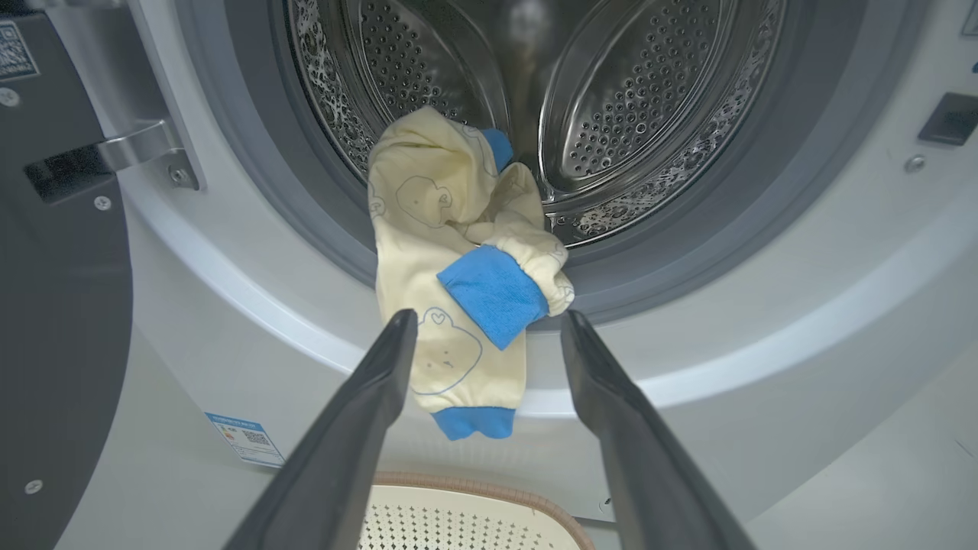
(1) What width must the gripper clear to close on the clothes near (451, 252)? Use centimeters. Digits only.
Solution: 11.9
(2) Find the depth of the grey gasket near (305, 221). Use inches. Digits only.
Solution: 8.8
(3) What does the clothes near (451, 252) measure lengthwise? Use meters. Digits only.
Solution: 0.245
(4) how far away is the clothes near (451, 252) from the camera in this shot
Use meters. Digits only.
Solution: 0.241
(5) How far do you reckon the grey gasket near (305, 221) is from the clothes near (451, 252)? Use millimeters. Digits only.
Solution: 89
